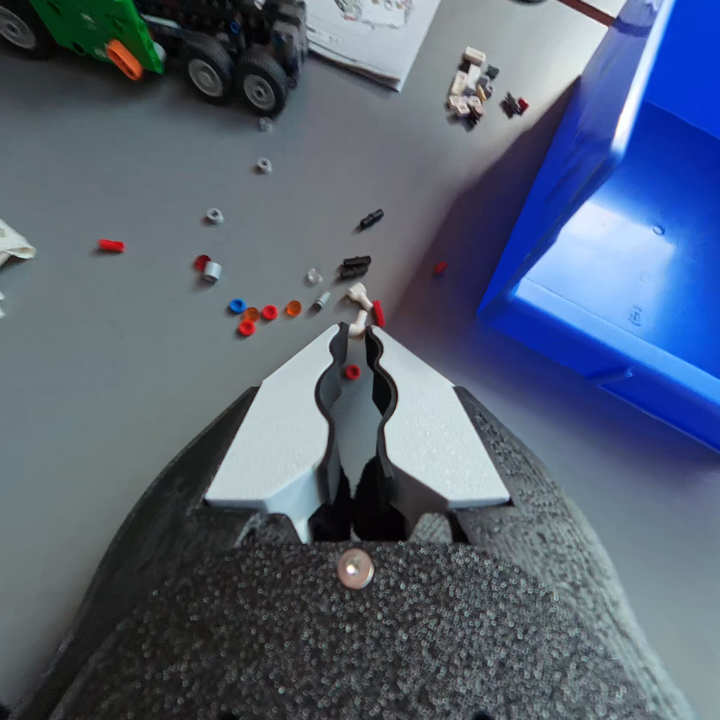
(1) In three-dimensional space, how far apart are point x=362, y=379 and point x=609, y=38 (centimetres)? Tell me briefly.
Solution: 28.3 centimetres
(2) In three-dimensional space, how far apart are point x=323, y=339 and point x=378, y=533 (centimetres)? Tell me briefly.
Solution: 9.6 centimetres
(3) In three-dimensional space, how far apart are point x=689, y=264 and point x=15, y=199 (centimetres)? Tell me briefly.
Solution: 41.7 centimetres
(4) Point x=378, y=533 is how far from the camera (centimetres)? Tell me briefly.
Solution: Approximately 14.3 centimetres.
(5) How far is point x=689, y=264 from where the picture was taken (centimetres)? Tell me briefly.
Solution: Roughly 21.0 centimetres from the viewpoint.
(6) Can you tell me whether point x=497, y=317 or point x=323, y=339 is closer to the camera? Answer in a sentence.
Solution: The nearer one is point x=323, y=339.
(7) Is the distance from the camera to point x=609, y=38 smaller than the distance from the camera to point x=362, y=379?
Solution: no
